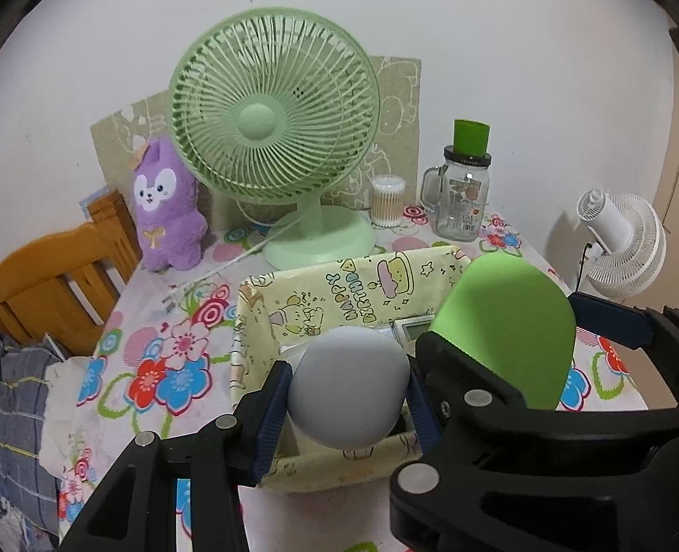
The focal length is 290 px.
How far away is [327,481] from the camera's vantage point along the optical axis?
0.116 meters

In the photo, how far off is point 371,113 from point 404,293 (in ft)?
0.571

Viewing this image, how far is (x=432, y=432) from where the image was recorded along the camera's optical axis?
70 mm

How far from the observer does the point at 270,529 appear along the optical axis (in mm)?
149

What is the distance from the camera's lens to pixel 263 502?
0.167m

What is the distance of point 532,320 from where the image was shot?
0.351 feet

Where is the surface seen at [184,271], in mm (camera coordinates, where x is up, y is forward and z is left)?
(11, 415, 252)

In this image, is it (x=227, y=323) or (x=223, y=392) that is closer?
(x=223, y=392)

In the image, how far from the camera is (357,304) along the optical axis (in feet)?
0.843

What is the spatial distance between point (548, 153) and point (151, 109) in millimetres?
809

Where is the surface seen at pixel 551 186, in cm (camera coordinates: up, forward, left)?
(23.4, 54.1, -52.3)

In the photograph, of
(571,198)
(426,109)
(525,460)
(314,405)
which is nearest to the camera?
(525,460)

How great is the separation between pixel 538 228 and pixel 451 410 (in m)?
0.764

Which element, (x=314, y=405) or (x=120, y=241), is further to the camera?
(x=120, y=241)

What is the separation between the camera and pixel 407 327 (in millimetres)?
267

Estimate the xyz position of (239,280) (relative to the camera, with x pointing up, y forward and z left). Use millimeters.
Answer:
(-6, 382, 141)

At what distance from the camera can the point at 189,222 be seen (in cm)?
39.1

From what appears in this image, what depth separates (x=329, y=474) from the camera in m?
0.114

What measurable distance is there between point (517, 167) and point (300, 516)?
0.693 meters

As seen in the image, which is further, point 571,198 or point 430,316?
point 571,198

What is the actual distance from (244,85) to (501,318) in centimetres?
25.3

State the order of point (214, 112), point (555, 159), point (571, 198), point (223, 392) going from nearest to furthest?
point (214, 112) → point (223, 392) → point (555, 159) → point (571, 198)

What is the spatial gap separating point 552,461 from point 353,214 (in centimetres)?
44.6
